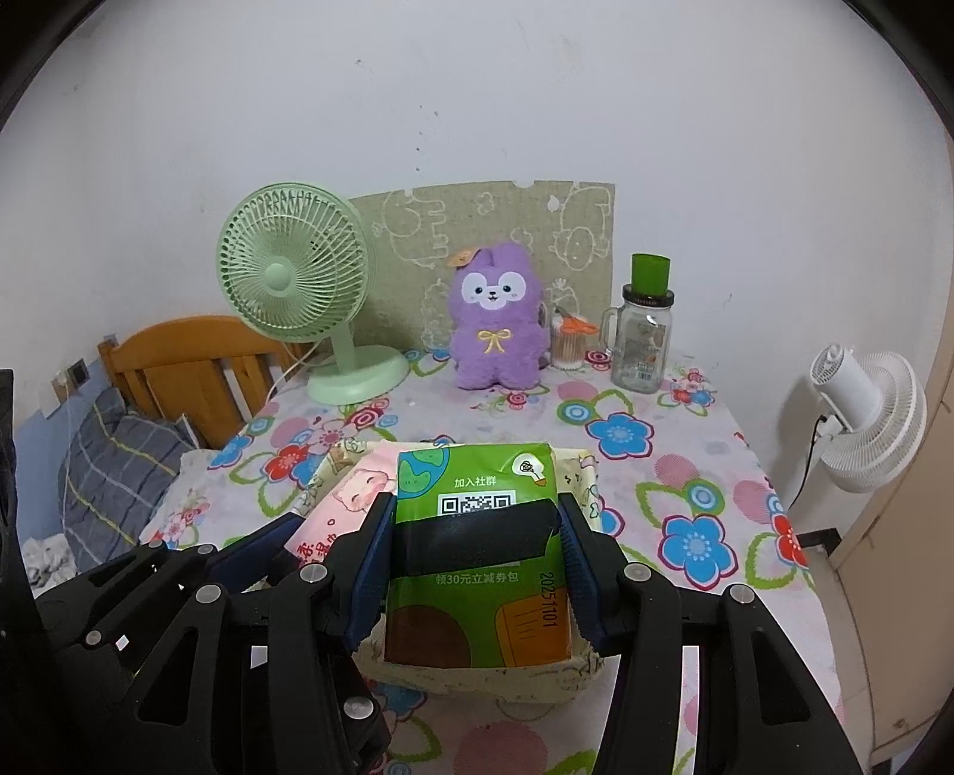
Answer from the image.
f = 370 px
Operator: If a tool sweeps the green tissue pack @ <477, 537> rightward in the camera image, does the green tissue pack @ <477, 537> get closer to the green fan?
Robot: no
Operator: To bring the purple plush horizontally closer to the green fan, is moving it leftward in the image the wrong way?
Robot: no
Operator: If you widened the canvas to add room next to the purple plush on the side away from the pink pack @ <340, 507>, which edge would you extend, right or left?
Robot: right
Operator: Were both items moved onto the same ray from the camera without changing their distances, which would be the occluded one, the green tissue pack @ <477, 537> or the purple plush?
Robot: the purple plush
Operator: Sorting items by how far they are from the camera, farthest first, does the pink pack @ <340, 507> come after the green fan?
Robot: yes
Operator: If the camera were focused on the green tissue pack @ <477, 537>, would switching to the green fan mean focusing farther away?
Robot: yes
